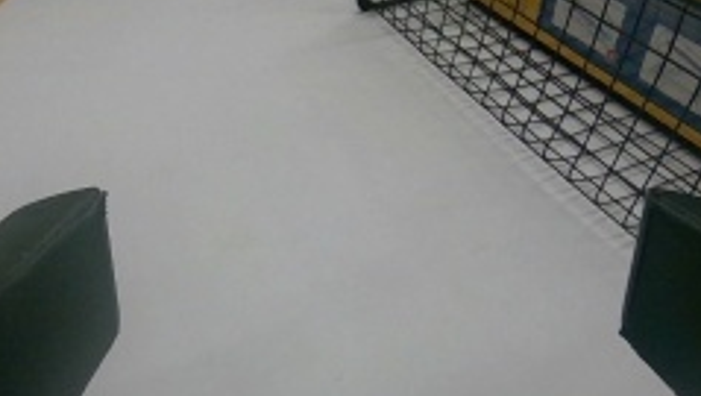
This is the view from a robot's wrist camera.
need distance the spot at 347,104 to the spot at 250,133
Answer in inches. Roughly 2 inches.
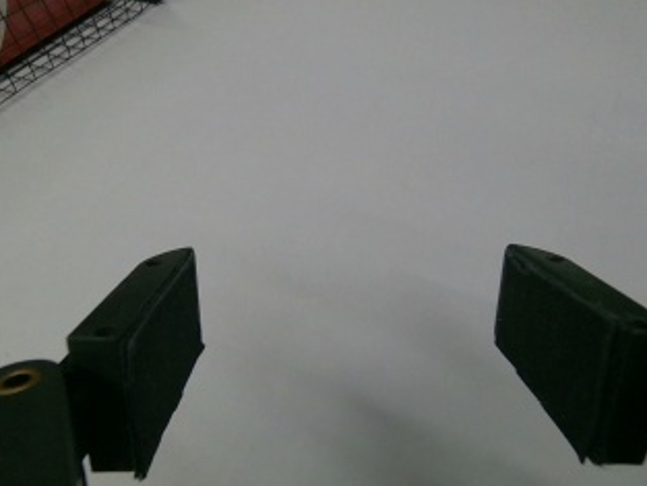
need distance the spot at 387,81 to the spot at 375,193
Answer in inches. Roughly 3 inches.
